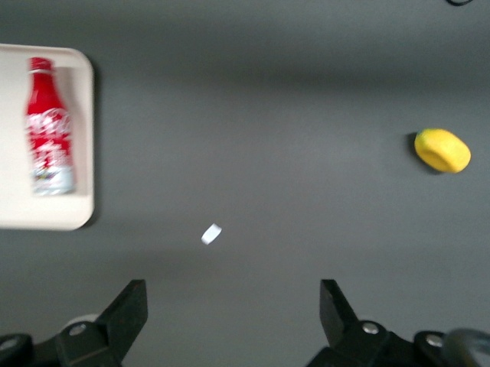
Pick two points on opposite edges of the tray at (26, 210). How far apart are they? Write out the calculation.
Physical size ≈ 27.2 cm
Edge pixels: (46, 47), (46, 228)
Size in pixels = 228 − 47 = 181 px
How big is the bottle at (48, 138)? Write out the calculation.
Physical size ≈ 19.2 cm
Edge pixels: (43, 58), (52, 194)
Size in pixels = √((52 − 43)² + (194 − 58)²) = 136 px
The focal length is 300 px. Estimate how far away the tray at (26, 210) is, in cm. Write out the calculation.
Depth = focal length × physical size / size in pixels = 300 × 27.2 / 181 = 45.1 cm
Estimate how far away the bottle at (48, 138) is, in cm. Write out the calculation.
Depth = focal length × physical size / size in pixels = 300 × 19.2 / 136 = 42.4 cm
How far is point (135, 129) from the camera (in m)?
0.451
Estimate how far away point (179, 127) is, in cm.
45.3
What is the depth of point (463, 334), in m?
0.115
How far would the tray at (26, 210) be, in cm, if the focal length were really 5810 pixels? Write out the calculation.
Depth = focal length × physical size / size in pixels = 5810 × 27.2 / 181 = 873.1 cm
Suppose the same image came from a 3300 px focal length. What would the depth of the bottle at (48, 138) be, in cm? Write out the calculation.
Depth = focal length × physical size / size in pixels = 3300 × 19.2 / 136 = 465.9 cm
